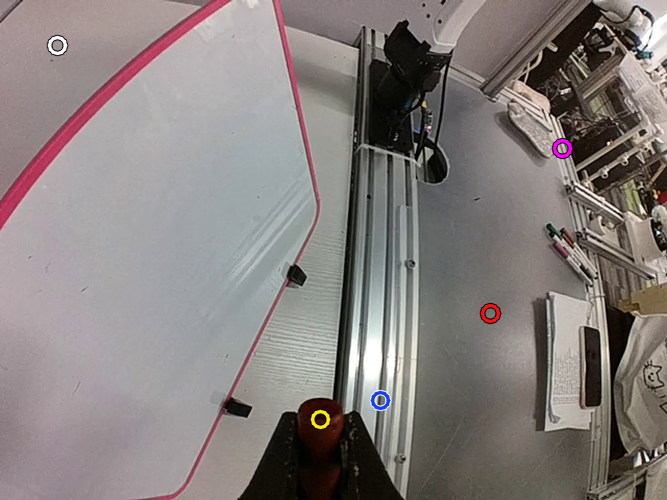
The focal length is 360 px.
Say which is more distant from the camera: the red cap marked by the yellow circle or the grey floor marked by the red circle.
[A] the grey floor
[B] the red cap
A
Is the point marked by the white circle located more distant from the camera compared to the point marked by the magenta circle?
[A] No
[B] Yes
A
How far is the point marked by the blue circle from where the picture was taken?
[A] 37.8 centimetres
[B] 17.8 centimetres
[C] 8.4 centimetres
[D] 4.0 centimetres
A
